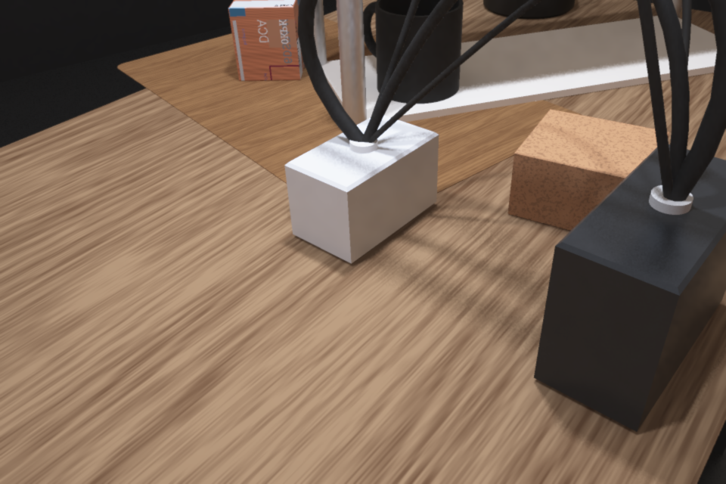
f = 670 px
[request] What's the distance from my viewpoint to the surface at (386, 61), in millimetres?
[reply] 612
[request] The surface at (515, 82) vs the box at (573, 166): is the first one nearer the camera? Write 1 for yes and 0 for no.
[reply] 0
[request] What depth does the camera see the mug at (430, 54) at, in millimetres?
[reply] 594
[request] What distance is the surface at (121, 345) from the camera at, in millimetres?
[reply] 388
[request] 200 mm — is the surface at (240, 299) closer than that to the camera? Write 1 for yes and 0 for no.
[reply] 0
[request] Give me the depth of the surface at (588, 262). Report lengths in millimetres.
[reply] 295
[request] Please give distance of the surface at (588, 262) from the box at (573, 166). Report lengths in millimetres.
[reply] 157
